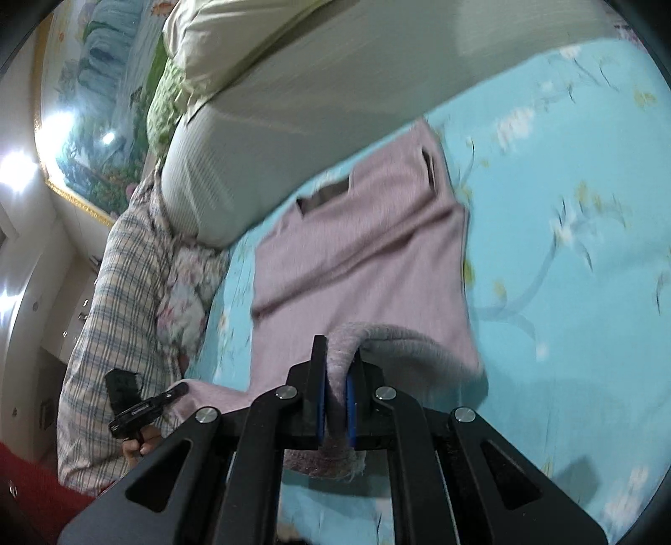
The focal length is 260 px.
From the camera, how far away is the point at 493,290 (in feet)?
0.642

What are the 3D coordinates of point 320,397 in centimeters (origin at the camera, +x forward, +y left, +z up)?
(8.0, 0.4, -3.9)

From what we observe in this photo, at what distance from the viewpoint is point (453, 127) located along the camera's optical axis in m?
0.298

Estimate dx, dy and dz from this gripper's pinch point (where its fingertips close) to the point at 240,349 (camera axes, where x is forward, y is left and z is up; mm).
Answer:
(373, 192, -107)

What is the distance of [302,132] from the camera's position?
0.447 m

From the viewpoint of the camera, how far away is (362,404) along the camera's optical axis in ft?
0.253

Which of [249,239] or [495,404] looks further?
[249,239]

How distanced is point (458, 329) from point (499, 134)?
0.243 m

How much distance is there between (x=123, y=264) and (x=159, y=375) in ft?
1.250

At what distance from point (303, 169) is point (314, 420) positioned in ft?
1.778

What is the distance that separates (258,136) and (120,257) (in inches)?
24.42

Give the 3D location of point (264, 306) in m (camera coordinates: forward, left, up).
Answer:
(0.446, 0.119, -0.047)

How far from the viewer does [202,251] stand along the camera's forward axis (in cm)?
83.0

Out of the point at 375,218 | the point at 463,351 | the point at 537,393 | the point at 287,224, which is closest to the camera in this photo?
the point at 537,393

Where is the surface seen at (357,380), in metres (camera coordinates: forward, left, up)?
(0.089, -0.009, -0.036)

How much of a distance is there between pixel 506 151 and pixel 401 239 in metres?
0.169

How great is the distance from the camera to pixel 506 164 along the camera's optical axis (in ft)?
0.699

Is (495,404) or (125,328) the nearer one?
(495,404)

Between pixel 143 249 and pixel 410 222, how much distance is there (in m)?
0.853

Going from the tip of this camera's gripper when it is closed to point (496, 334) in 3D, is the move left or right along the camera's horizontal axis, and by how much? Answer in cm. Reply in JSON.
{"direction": "right", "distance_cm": 13.4}

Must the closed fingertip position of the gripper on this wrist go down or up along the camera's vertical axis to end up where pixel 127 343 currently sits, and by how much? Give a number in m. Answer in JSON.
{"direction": "down", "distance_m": 0.160}

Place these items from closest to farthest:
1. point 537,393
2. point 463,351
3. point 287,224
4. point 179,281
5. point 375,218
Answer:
point 537,393 → point 463,351 → point 375,218 → point 287,224 → point 179,281

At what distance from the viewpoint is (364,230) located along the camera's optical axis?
334mm

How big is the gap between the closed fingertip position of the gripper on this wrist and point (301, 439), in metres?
0.065

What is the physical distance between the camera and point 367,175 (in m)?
0.371

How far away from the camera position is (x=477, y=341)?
19.0 centimetres

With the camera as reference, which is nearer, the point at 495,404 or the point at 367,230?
the point at 495,404
